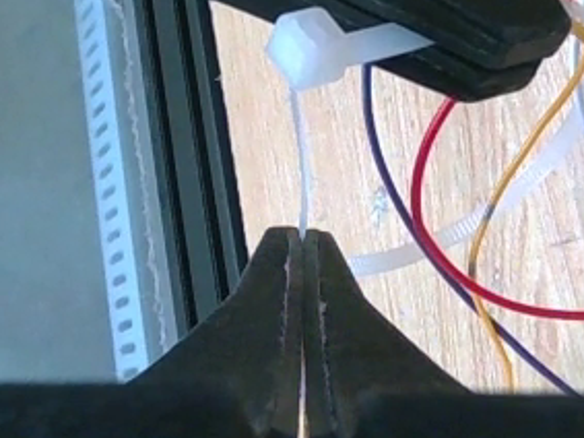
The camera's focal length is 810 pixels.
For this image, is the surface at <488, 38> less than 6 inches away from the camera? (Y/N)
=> Y
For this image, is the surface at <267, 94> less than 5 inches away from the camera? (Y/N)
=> N
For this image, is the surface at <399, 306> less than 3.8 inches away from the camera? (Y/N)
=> N
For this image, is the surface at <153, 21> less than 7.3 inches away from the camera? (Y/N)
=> N
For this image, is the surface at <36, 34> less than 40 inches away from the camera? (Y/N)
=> Y
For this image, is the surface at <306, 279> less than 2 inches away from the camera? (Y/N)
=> N
